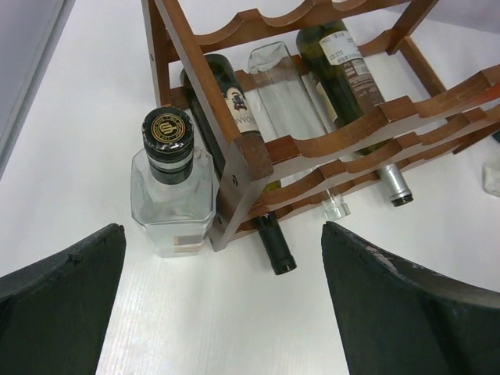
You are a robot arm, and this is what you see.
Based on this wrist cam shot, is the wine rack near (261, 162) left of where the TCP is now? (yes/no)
No.
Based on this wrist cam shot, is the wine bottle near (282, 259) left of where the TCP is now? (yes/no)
No.
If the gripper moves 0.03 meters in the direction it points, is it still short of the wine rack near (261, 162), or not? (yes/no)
Yes.
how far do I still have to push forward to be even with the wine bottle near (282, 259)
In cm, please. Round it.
11
